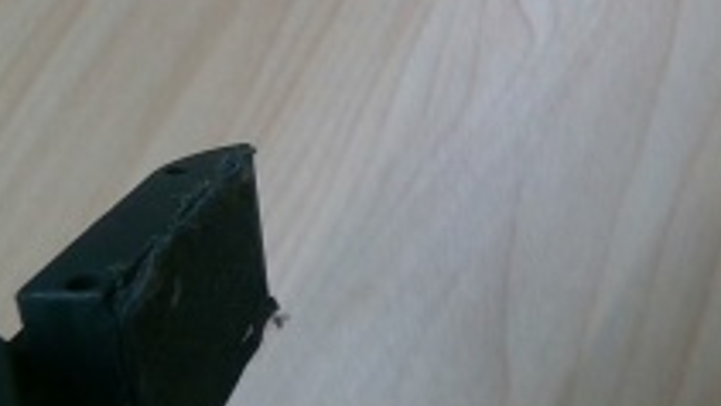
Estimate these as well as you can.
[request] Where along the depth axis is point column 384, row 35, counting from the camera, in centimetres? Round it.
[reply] 20 centimetres
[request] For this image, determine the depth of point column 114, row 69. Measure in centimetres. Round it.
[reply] 23 centimetres
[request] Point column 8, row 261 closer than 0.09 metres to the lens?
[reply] no
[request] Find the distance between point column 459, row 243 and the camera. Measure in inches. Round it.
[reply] 7 inches
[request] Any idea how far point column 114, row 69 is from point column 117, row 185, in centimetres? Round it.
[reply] 4 centimetres
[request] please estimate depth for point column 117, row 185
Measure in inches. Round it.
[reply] 9 inches
